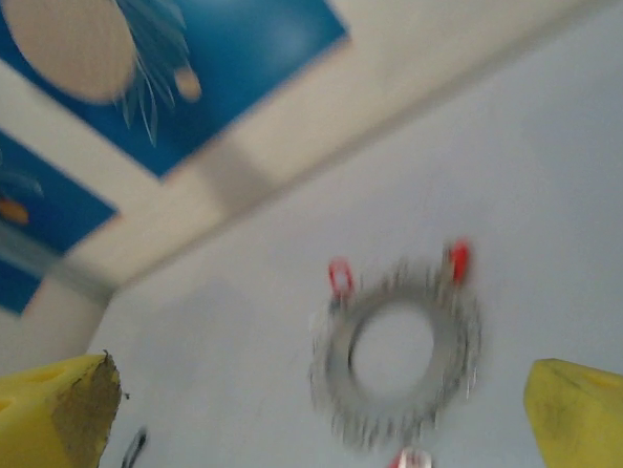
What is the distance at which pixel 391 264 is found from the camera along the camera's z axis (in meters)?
0.42

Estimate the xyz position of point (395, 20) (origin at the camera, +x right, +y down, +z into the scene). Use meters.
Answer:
(0.105, -0.265, 0.503)

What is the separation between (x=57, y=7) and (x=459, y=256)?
0.58 metres

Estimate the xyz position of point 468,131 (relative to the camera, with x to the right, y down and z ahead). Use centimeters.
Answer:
(17.7, -11.5, 46.0)

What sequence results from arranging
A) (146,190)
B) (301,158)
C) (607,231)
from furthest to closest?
(146,190) → (301,158) → (607,231)

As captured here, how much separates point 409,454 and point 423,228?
0.21 meters

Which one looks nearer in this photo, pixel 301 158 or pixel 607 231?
pixel 607 231

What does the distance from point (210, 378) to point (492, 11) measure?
563 millimetres

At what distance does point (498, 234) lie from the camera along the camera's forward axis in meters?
0.36

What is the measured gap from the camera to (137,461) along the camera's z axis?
0.51 metres

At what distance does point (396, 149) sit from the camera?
53.2cm

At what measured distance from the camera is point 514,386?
278mm

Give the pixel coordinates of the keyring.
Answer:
[335,366]

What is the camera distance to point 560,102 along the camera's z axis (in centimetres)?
39.3

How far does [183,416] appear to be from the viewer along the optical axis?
0.50 meters

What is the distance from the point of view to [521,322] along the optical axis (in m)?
0.30

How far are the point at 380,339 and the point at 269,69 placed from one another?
1.283 feet

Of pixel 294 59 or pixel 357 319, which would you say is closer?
pixel 357 319
